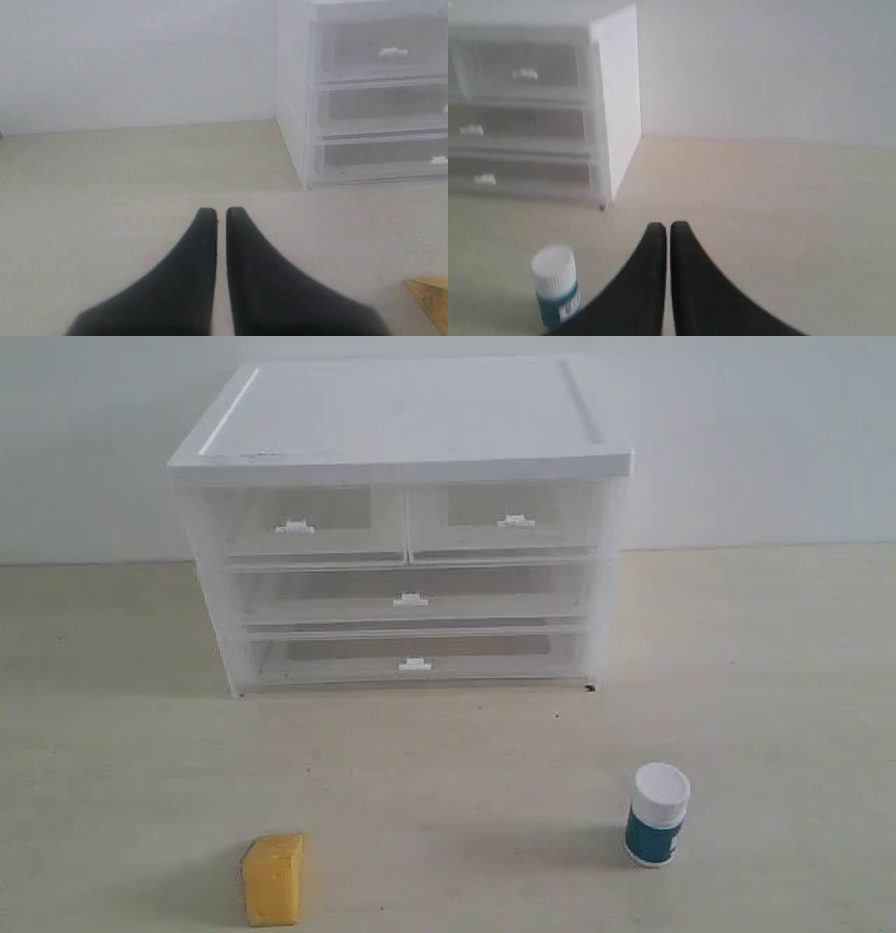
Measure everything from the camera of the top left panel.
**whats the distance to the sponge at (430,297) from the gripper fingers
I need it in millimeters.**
279 millimeters.

